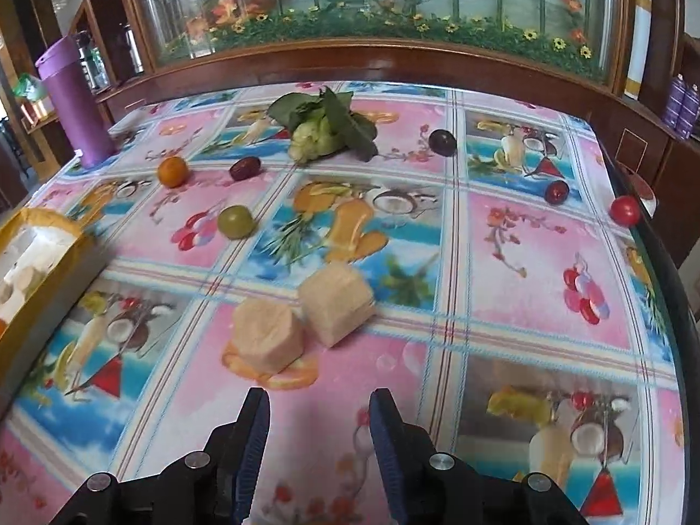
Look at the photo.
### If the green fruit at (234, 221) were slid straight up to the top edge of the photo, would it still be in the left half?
yes

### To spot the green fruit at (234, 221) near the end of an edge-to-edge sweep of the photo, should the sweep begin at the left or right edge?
right

